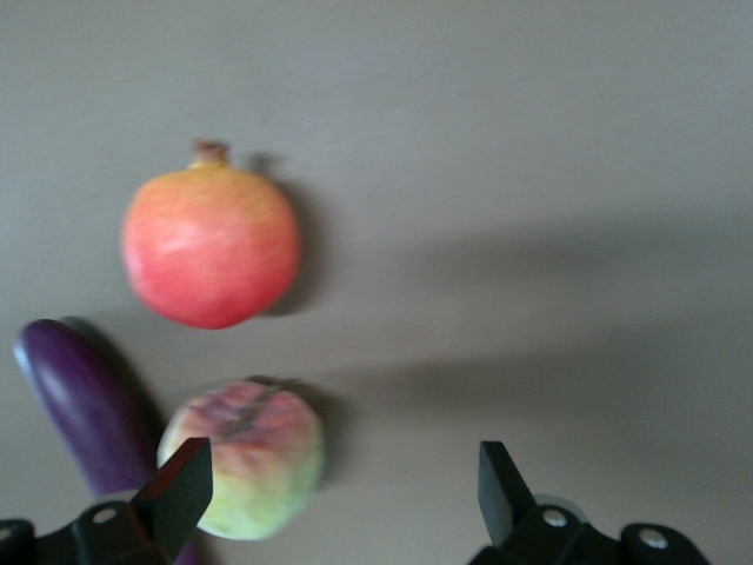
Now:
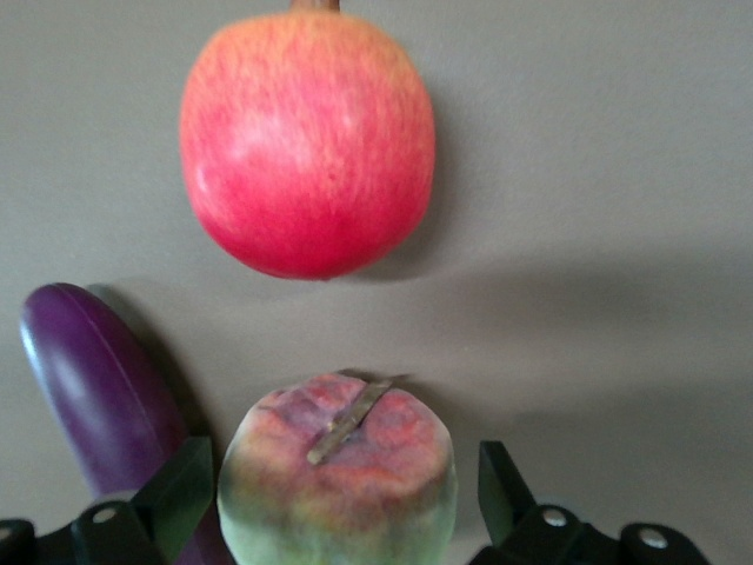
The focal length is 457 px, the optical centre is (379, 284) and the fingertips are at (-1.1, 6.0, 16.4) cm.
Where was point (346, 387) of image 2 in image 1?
[251, 391]
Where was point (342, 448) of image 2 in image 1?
[239, 432]
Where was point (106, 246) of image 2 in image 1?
[77, 290]
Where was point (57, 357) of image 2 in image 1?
[45, 374]
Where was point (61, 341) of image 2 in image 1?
[48, 364]
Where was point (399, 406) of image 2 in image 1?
[282, 403]
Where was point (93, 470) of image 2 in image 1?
[77, 450]
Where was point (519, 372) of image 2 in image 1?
[372, 376]
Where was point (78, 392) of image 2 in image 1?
[63, 398]
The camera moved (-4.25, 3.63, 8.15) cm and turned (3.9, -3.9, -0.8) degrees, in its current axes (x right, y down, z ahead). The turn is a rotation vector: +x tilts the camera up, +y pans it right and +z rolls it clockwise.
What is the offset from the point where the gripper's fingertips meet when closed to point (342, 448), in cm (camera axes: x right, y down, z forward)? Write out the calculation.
In image 1: (239, 432)
Lens distortion: small
With the camera's turn undone = (239, 432) rotated by (-3.9, 3.9, 0.8) degrees = (267, 462)
Parallax in x = 267 - 342 = -75 px
Pixels from centre = 267 - 379 = -112 px
Depth = (focal length · move right - pixels from centre · move ahead) / parallax = (457 · (-4.25) - (-112) · 8.15) / (-75) = (-1942.25 - (-912.8)) / (-75) = -1029.45 / (-75) = 13.7 cm
Right of the camera = (x - centre x) · depth / focal length = (342 - 379) · 13.7 / 457 = -1.1 cm
Down from the camera = (y - centre y) · depth / focal length = (448 - 284) · 13.7 / 457 = 4.9 cm
From the fingertips = (right, down, depth) - fingertips = (-1.1, 4.9, 13.7) - (-1.1, 6.0, 16.4) = (0.0, -1.1, -2.7) cm
Would closing now pinch that exact spot? maybe
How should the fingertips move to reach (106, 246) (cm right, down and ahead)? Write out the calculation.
In image 1: (77, 290)
Lens distortion: small
With the camera's turn undone = (77, 290) rotated by (-3.9, 3.9, 0.8) degrees = (119, 316)
Parallax in y = 316 - 246 = 70 px
Pixels from centre = 316 - 284 = 32 px
Depth = (focal length · move down - pixels from centre · move ahead) / parallax = (457 · 3.63 - 32 · 8.15) / 70 = (1658.91 - 260.8) / 70 = 1398.11 / 70 = 20.0 cm
Right of the camera ≈ -12.1 cm
Down from the camera ≈ -1.7 cm
From the fingertips = (right, down, depth) - fingertips = (-12.1, -1.7, 20.0) - (-1.1, 6.0, 16.4) = (-11.0, -7.7, 3.6) cm
Would closing now pinch that exact spot? no
